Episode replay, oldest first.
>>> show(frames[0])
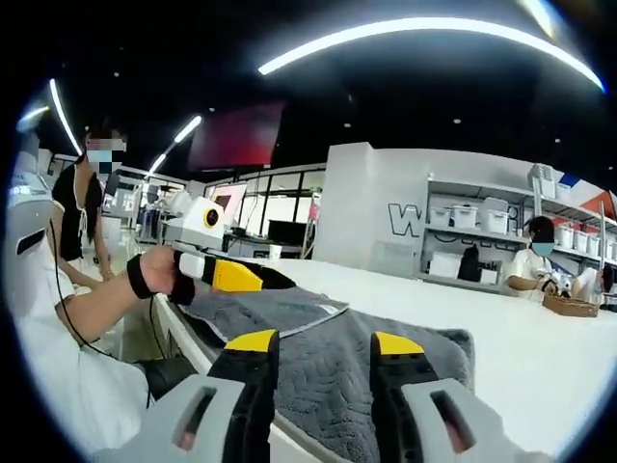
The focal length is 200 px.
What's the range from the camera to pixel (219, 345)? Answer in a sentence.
That's 20.5 centimeters.

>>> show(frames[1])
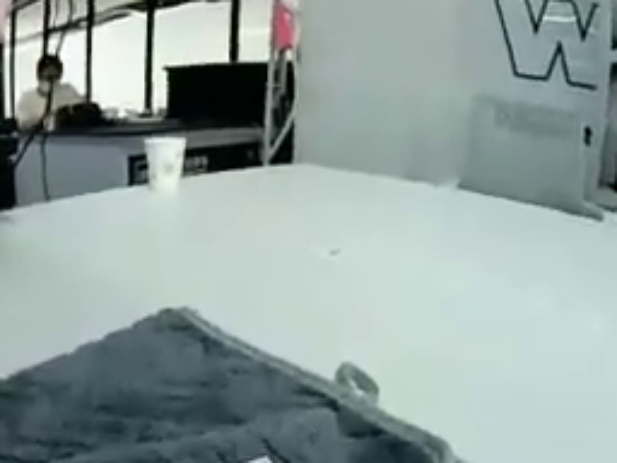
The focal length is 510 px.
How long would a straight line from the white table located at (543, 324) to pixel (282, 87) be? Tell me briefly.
Roughly 253.0 centimeters.

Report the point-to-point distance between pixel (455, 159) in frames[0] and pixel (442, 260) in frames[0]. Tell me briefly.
Straight line: 157.6 centimeters.

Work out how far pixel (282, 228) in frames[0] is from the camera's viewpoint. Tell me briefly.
Somewhere near 396.7 centimeters.

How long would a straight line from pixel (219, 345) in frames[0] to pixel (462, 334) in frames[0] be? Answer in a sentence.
That's roughly 39.5 centimeters.

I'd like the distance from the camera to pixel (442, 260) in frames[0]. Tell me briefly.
Around 209.1 centimeters.

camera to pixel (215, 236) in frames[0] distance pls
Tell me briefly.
25.6 centimeters.

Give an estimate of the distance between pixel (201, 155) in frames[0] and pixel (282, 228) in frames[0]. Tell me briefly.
About 307.6 centimeters apart.

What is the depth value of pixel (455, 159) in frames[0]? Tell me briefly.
236.3 centimeters.

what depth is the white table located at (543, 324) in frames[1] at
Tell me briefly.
Close to 37.6 centimeters.

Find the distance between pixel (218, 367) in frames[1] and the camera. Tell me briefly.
Roughly 25.6 centimeters from the viewpoint.

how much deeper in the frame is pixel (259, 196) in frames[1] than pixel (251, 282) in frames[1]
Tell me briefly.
Roughly 38.8 centimeters farther from the camera.

